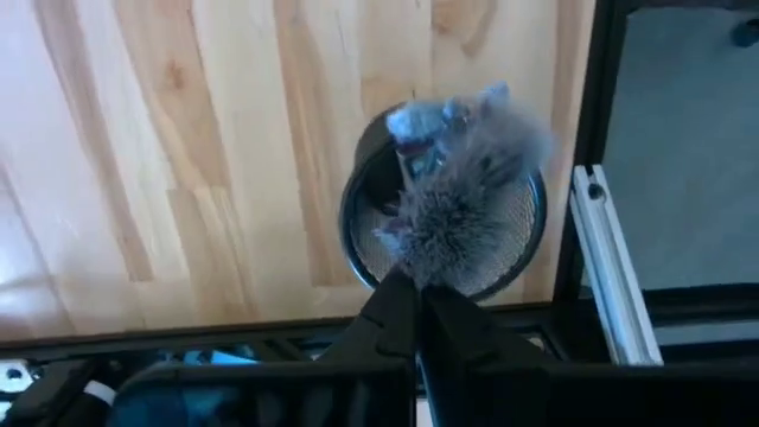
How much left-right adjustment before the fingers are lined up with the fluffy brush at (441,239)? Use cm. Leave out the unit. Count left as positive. -0.5
